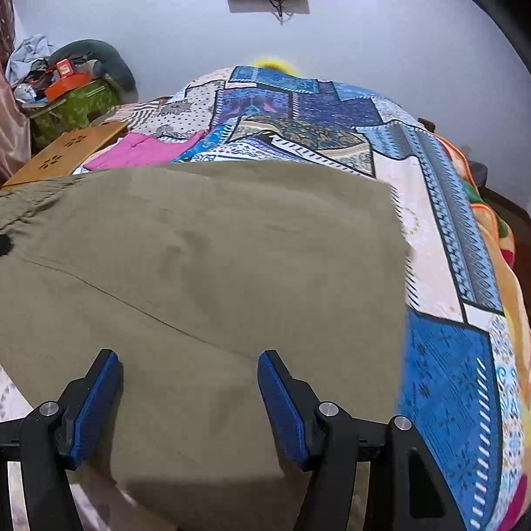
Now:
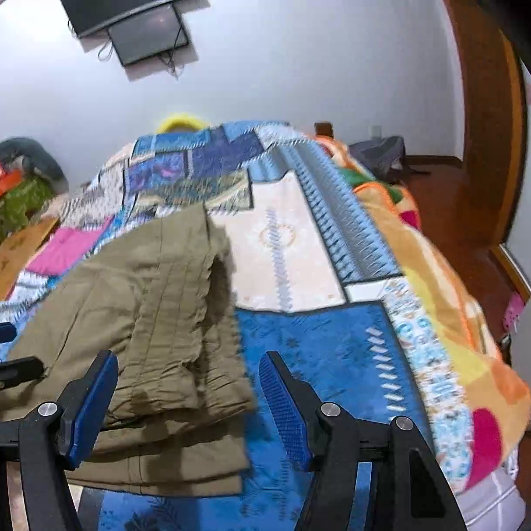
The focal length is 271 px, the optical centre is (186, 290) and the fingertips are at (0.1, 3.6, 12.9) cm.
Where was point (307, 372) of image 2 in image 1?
[431, 387]
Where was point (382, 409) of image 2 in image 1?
[475, 448]
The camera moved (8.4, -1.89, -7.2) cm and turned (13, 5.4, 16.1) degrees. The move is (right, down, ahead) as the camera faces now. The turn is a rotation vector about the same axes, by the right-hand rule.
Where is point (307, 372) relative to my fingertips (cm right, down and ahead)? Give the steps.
Match in image 1: (431, 387)
Lens distortion: too large to triangulate
Depth ≈ 20.1 cm
Right of the camera ≈ 10.0 cm
Down from the camera ≈ 6.8 cm
From the fingertips = (right, down, depth) - fingertips = (10.0, 6.8, 20.1) - (0.1, 3.6, 12.9) = (9.9, 3.2, 7.2) cm
If I closed now, would that point be between the fingertips? no
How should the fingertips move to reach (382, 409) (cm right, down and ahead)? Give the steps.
Match in image 1: (475, 448)
Lens distortion: too large to triangulate
Depth ≈ 15.0 cm
Right of the camera ≈ 14.9 cm
Down from the camera ≈ 9.1 cm
From the fingertips = (right, down, depth) - fingertips = (14.9, 9.1, 15.0) - (0.1, 3.6, 12.9) = (14.8, 5.5, 2.1) cm
If I closed now, would that point be between the fingertips? no
